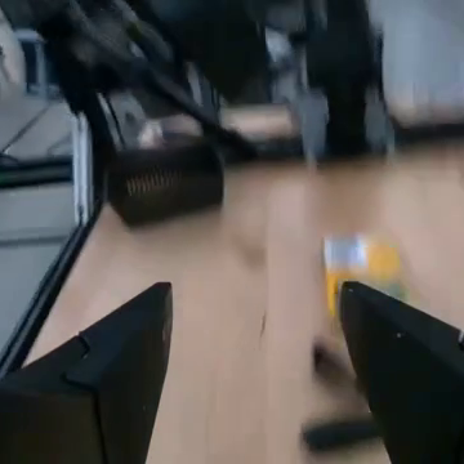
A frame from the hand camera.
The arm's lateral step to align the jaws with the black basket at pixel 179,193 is 0.064 m left.
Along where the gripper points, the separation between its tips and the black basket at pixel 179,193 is 0.404 m.
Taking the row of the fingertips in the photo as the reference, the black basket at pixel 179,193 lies above it.
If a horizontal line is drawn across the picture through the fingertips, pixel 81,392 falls below it.
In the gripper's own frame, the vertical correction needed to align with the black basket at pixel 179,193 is 0.084 m down.
